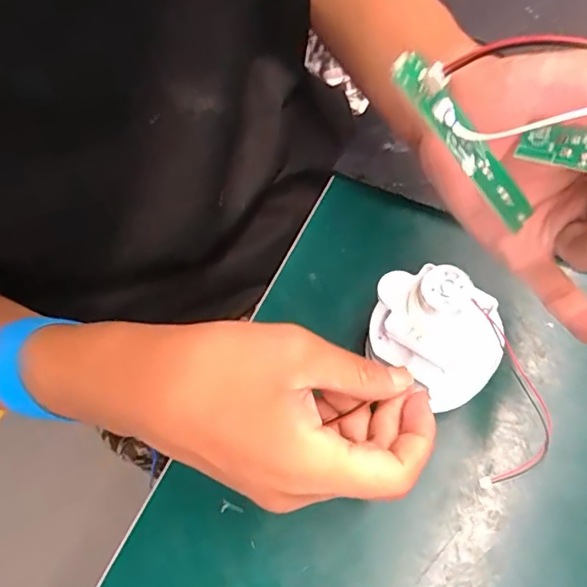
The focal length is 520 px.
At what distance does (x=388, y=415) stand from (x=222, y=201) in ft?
0.576

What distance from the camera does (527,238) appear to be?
9.08 inches

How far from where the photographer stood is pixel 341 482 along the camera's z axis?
0.188 metres

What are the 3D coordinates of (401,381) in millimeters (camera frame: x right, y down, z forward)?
(52, 43, 234)

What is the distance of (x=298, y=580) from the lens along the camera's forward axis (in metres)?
0.258

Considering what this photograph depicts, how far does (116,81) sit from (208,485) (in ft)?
0.715

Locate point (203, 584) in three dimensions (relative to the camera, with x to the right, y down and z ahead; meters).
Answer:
(-0.044, 0.151, 0.260)

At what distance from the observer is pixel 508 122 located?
22.0 cm

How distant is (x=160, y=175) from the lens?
303mm

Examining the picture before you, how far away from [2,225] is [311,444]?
0.207 meters

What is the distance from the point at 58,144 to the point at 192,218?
0.077m

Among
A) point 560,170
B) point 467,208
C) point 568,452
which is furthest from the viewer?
point 568,452

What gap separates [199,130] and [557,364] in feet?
0.803

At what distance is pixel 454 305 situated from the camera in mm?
227

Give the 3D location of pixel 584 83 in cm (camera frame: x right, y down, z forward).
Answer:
(11.7, -8.2, 20.1)

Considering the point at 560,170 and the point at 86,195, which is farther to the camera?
the point at 86,195

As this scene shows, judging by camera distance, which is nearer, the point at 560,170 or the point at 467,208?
the point at 560,170

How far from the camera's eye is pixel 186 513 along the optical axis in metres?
0.277

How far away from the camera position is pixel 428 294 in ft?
0.756

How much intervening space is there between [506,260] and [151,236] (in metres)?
0.202

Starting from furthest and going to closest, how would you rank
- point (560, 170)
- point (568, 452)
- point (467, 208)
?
1. point (568, 452)
2. point (467, 208)
3. point (560, 170)

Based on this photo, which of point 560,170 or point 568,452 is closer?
point 560,170

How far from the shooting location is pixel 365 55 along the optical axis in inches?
11.55
